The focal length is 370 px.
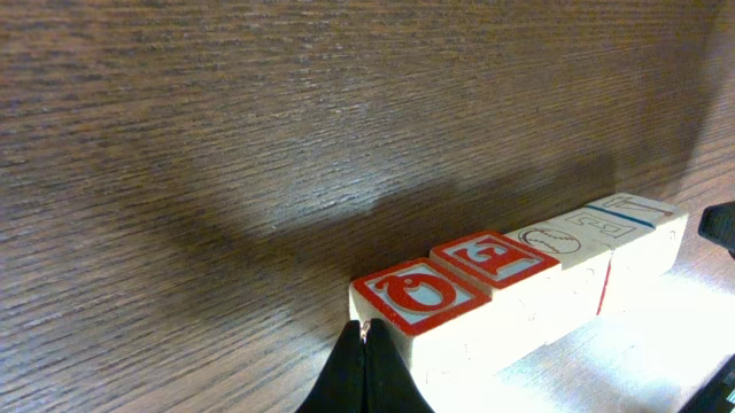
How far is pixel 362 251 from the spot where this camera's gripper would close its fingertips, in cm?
2.5

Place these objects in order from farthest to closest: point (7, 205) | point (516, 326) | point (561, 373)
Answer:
1. point (561, 373)
2. point (516, 326)
3. point (7, 205)

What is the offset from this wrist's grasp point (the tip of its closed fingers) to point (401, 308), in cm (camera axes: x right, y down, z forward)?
(0.9, -0.8, 0.1)

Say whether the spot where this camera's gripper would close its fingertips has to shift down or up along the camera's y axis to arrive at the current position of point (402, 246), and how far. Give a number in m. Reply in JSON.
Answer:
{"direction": "up", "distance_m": 0.022}

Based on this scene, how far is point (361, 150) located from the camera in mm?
100

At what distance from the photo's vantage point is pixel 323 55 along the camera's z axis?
0.087 metres

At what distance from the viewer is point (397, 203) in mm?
112

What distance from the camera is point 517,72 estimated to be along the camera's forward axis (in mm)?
122

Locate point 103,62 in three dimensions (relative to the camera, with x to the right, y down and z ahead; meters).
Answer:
(-0.048, -0.026, 0.067)

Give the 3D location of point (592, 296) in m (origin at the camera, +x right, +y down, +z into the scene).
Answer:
(0.078, 0.031, 0.130)

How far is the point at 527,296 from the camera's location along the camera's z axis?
0.107m

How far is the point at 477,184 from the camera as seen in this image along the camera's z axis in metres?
0.127

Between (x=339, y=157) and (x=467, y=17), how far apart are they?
0.055 meters

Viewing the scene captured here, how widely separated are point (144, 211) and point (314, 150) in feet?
0.130

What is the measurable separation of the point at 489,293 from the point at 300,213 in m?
0.055

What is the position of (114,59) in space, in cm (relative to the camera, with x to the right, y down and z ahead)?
(-4.7, -2.7, 6.7)

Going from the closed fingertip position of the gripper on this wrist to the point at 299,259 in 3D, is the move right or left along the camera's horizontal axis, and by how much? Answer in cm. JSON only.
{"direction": "left", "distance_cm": 1.8}

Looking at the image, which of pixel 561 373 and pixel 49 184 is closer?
pixel 49 184

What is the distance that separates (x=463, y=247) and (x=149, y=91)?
9.6 cm

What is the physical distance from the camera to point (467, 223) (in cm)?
13.0

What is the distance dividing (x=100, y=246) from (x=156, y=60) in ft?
0.127

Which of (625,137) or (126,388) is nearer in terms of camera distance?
(126,388)

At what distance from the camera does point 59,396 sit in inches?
3.09

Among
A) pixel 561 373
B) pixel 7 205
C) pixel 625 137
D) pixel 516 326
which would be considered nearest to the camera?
pixel 7 205

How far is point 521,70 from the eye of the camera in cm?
12.3

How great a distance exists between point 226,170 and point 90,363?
5.1 cm

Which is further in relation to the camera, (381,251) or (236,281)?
(381,251)
